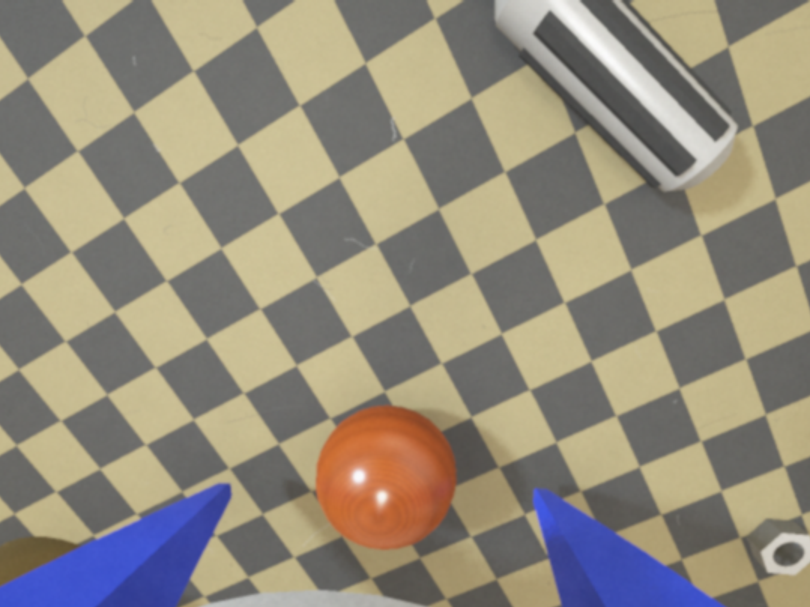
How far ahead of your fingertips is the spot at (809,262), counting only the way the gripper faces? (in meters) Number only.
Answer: 0.007
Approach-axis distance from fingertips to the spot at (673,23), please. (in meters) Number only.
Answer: 0.008
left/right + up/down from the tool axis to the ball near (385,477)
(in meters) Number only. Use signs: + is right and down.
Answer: (+0.003, -0.016)
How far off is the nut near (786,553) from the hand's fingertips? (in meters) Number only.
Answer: 0.115
